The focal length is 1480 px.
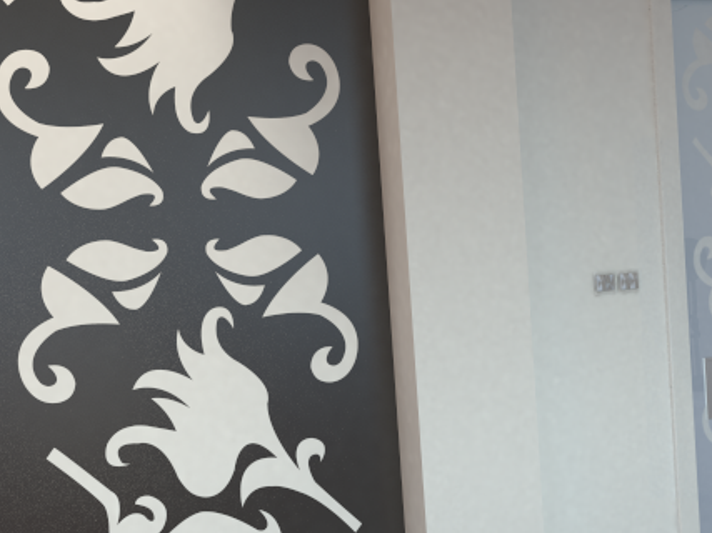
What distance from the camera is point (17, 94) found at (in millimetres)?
4415

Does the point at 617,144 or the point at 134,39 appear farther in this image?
the point at 617,144

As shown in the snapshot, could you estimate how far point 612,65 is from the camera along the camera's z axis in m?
5.02

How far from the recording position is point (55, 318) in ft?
14.5

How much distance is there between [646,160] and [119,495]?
6.85 ft

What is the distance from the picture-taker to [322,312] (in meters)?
4.67

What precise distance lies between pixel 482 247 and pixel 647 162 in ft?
2.58

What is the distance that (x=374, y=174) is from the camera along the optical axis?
4.74m

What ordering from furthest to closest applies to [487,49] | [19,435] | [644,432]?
[644,432], [487,49], [19,435]

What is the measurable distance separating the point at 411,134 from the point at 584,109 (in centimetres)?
73

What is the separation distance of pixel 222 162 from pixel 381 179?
513 mm

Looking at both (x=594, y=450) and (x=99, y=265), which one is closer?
(x=99, y=265)

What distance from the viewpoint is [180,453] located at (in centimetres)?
451

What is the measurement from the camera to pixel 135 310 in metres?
4.49

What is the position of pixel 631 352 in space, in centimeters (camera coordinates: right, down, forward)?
(94, 29, 501)

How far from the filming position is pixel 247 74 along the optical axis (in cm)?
463

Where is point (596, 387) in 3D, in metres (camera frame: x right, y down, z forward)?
(0.81, 0.41, 4.96)

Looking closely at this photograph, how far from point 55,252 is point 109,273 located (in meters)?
0.17

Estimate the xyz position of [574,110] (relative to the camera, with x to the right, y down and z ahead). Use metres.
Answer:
(0.73, -0.52, 4.97)

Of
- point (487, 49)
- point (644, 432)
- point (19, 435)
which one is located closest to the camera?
point (19, 435)

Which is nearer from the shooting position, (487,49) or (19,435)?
(19,435)

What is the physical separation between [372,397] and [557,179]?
3.18 ft

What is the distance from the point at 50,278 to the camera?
14.5ft
